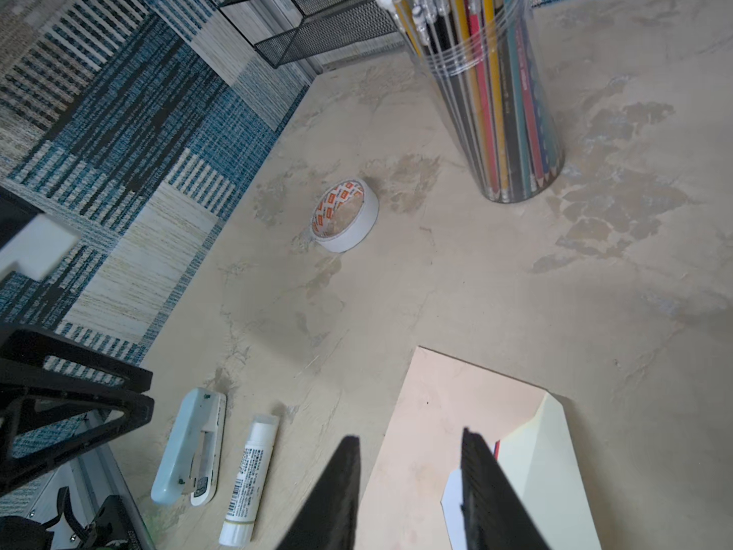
Prompt: Give the lateral move that would center the gripper on the tape roll.
Response: Left 8.2 cm

Prompt: Left or right: which way must the jaws travel to line up with the white glue stick?
Response: Left

Prompt: In image terms, is the rounded cap @ (x=236, y=533) left of the end effector? True or false?
Response: True

Prompt: I want to know how far the rounded cap @ (x=236, y=533) is from the camera.
Response: ~28.7 cm

